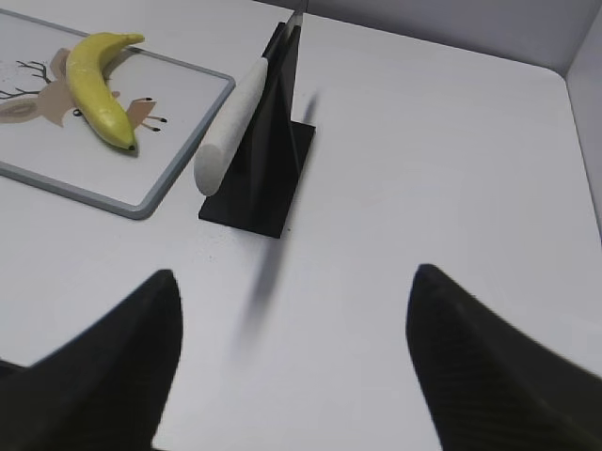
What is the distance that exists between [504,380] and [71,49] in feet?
1.970

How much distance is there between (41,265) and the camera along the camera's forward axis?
376 mm

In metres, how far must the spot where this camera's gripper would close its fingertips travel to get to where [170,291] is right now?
0.033

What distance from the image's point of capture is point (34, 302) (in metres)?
0.357

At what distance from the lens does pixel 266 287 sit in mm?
386

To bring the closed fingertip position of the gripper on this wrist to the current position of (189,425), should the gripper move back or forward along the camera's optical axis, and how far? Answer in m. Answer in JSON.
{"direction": "forward", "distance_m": 0.194}

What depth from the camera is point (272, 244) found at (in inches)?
16.29

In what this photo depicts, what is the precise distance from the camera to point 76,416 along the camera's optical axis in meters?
0.065

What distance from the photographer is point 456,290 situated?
0.103 m

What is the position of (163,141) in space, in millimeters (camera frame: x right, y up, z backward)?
(-142, 68, -470)

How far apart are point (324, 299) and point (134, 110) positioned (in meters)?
0.287

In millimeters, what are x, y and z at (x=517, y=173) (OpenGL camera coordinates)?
(236, 38, -509)

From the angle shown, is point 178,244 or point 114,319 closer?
point 114,319

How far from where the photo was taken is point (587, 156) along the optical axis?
53.3cm

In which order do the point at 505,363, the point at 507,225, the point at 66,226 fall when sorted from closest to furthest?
the point at 505,363, the point at 66,226, the point at 507,225

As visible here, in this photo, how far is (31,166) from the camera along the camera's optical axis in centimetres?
43.2

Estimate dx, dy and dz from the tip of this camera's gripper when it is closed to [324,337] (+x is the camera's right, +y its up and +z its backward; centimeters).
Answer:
(1.8, -7.7, -24.4)

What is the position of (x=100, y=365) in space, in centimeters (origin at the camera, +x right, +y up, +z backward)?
(-3.3, -2.6, -7.6)

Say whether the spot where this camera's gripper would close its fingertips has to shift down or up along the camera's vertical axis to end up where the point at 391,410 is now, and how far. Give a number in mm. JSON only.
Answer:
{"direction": "down", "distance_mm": 121}

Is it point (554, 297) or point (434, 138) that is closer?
point (554, 297)

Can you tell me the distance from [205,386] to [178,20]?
1.582ft

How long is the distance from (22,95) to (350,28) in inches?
16.63

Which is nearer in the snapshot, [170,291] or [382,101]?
[170,291]

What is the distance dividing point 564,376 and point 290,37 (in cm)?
37.8

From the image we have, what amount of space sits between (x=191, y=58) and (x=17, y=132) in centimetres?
21.3

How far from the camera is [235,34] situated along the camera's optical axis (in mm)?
611

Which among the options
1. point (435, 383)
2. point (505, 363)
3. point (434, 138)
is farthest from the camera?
point (434, 138)
